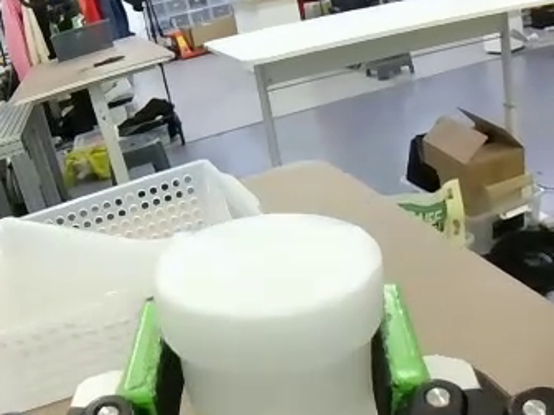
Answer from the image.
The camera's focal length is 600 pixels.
Figure out whether point (x=356, y=338) or point (x=469, y=68) is nearer the camera. Tell me briefly.
Point (x=356, y=338), I think.

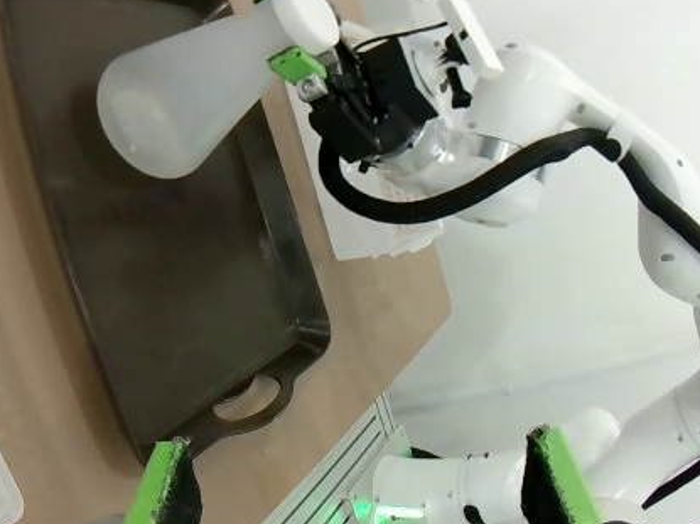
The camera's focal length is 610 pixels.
Figure out whether point (x=667, y=93) or point (x=444, y=106) is nearer the camera. Tell me briefly.
Point (x=444, y=106), I think.

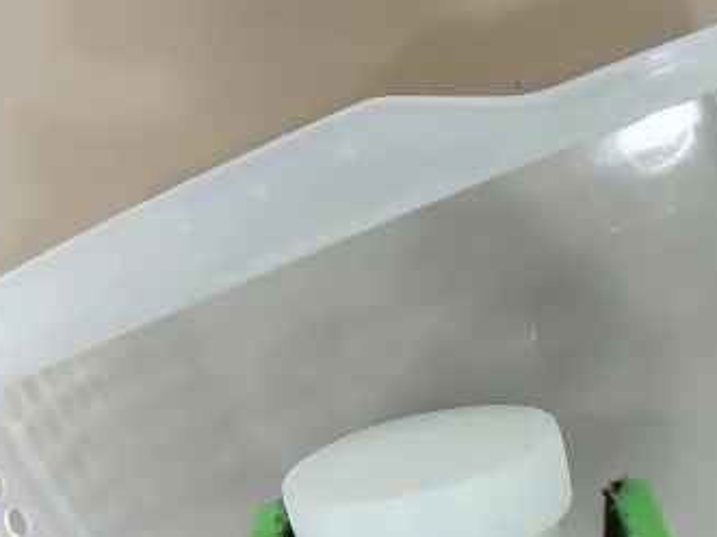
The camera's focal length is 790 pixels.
Figure out whether point (x=252, y=284) or point (x=282, y=193) is nearer the camera. Tell me briefly.
Point (x=282, y=193), I think.

